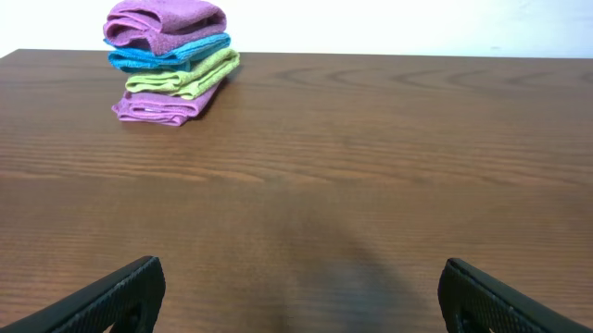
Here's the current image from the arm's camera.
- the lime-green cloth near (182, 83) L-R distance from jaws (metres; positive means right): -0.15
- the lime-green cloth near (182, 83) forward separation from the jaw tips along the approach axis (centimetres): 33
